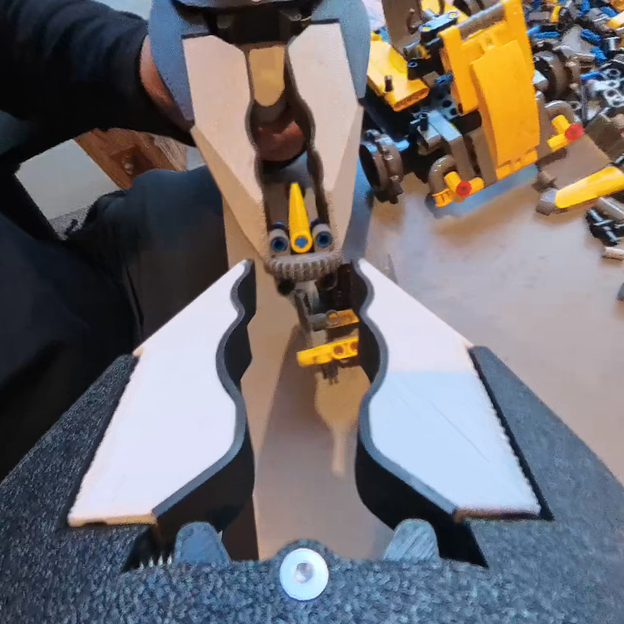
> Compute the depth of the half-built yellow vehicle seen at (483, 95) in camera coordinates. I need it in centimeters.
20.1
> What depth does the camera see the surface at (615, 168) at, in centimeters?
22.7
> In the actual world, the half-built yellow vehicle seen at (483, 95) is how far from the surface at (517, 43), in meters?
0.028
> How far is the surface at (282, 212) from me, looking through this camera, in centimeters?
27.4
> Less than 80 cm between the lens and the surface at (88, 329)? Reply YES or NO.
YES
